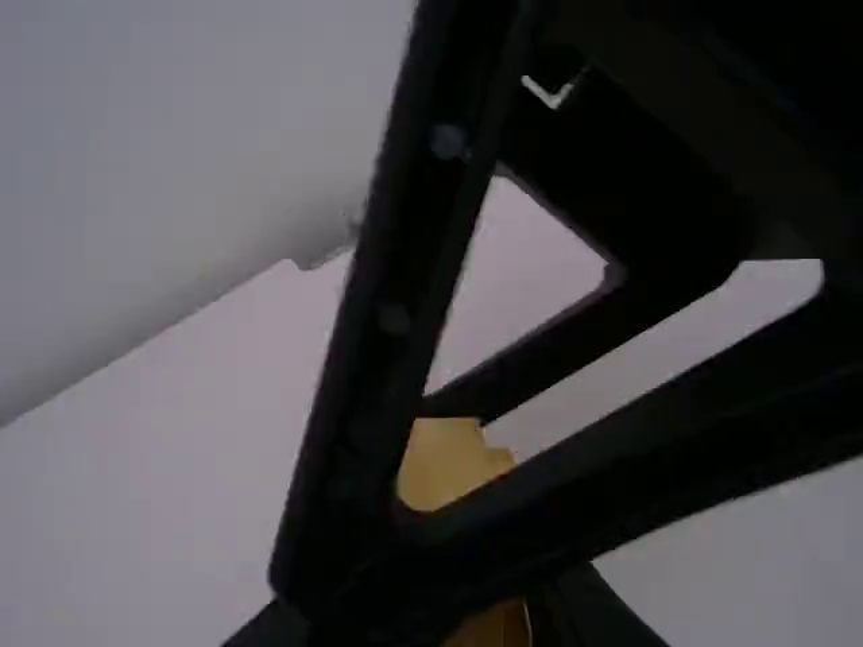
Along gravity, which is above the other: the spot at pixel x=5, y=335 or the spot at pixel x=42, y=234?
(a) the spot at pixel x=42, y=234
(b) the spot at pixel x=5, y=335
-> (a) the spot at pixel x=42, y=234
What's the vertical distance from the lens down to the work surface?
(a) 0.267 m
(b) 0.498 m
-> (a) 0.267 m
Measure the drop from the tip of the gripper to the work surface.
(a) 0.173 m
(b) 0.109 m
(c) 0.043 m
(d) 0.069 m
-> (a) 0.173 m
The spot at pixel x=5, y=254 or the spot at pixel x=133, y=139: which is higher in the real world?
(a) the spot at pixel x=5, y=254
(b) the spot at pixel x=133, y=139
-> (b) the spot at pixel x=133, y=139
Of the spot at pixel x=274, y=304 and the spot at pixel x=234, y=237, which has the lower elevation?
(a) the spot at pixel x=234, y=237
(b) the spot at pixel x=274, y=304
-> (b) the spot at pixel x=274, y=304
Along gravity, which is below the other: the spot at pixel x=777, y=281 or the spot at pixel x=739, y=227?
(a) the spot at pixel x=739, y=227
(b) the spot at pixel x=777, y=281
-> (b) the spot at pixel x=777, y=281
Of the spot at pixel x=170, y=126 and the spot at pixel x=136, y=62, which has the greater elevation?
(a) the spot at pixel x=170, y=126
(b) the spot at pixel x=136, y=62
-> (b) the spot at pixel x=136, y=62
